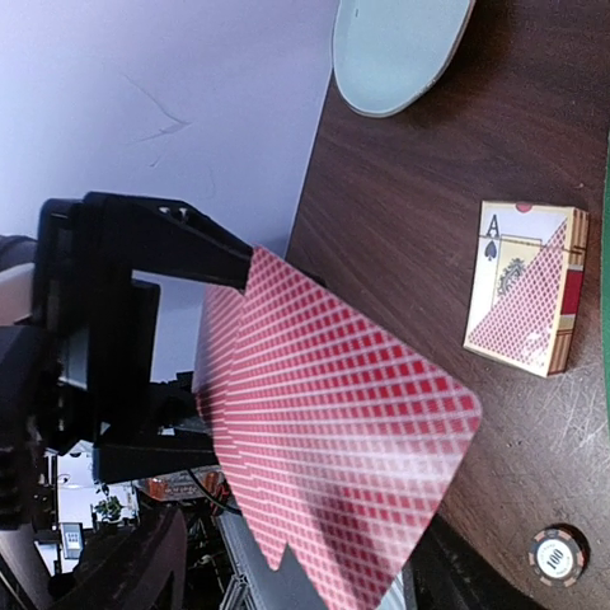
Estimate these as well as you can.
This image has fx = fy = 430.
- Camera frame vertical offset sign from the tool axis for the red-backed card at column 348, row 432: Up
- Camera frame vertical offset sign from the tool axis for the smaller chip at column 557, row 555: Down
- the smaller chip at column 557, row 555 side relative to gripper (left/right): Right
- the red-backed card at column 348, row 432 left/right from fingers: Right by 1.2 cm
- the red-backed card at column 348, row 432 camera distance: 9.0 cm
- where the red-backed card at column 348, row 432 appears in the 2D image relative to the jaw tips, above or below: Above
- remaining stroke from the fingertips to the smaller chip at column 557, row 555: 4.9 cm
